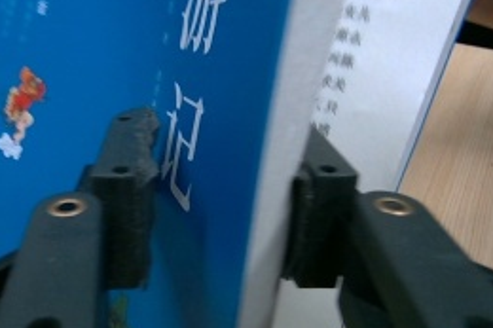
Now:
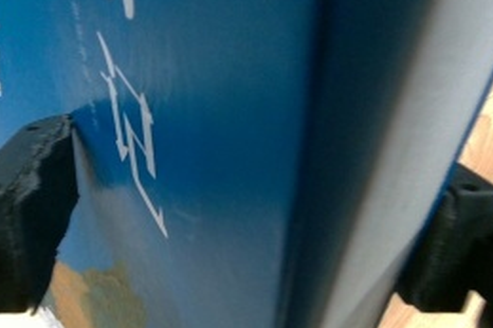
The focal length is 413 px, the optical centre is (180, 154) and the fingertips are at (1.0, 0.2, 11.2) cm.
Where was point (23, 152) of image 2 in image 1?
[130, 140]
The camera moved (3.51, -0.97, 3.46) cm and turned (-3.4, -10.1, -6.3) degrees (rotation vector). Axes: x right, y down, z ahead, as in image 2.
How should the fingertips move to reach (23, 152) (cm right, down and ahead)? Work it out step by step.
In image 1: (130, 140)
Lens distortion: small
With the camera's turn undone = (130, 140) rotated by (3.4, 10.1, 6.3) degrees = (206, 114)
Shift in x = 206 - 23 = 183 px
Pixels from centre = 206 - 180 = 26 px
Depth = (focal length * move right - pixels from centre * move ahead) / shift = (413 * 3.51 - 26 * 3.46) / 183 = (1449.63 - 89.96) / 183 = 1359.67 / 183 = 7.4 cm
Right of the camera = (x - centre x) * depth / focal length = (23 - 180) * 7.4 / 413 = -2.8 cm
Down from the camera = (y - centre y) * depth / focal length = (152 - 154) * 7.4 / 413 = 0.0 cm
From the fingertips = (right, down, depth) - fingertips = (-2.8, 0.0, 7.4) - (1.0, 0.2, 11.2) = (-3.8, -0.2, -3.8) cm
Between the fingers? maybe
